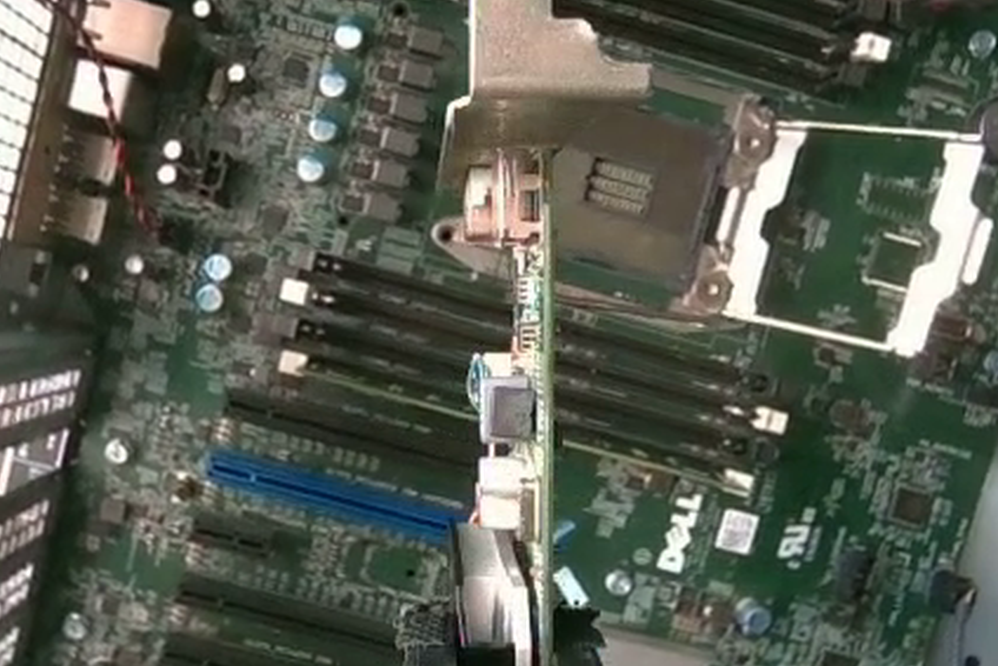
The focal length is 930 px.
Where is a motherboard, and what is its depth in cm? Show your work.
Pixel: (782, 377)
Endpoints: (76, 262), (996, 441)
Apparent size = √((996 - 76)² + (441 - 262)²) = 937 px
Real size ≈ 29.8 cm
Distance = focal length · real size / apparent size = 930 · 29.8 / 937 = 29.6 cm
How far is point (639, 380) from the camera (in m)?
0.291
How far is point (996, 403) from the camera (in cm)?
29.5
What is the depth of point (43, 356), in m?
0.248
